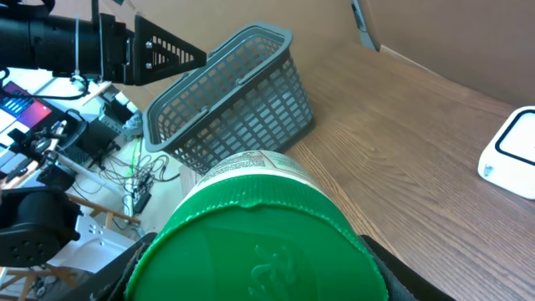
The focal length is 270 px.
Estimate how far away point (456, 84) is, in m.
0.647
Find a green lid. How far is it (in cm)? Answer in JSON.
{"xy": [257, 242], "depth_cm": 6.8}
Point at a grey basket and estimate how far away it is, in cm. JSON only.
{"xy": [235, 109], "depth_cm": 63.2}
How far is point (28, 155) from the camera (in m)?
1.930
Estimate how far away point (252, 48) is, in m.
0.834
